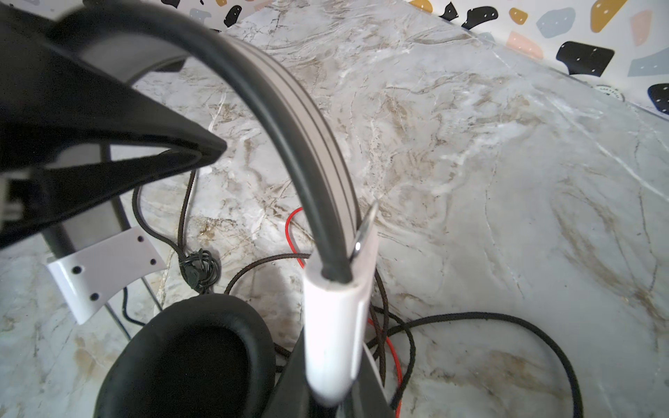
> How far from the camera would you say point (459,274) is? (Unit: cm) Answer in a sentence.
It's roughly 21.5 cm from the lens.
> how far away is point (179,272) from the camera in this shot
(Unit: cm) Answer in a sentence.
Point (179,272) sits about 24.7 cm away.
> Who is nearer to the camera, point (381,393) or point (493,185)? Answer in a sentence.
The nearer one is point (381,393).
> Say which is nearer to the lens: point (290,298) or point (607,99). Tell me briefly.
Point (290,298), by the look of it.
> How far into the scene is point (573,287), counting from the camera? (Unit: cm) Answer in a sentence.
Its depth is about 20.1 cm.
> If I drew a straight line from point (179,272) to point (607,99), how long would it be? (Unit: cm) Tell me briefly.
~52.4 cm
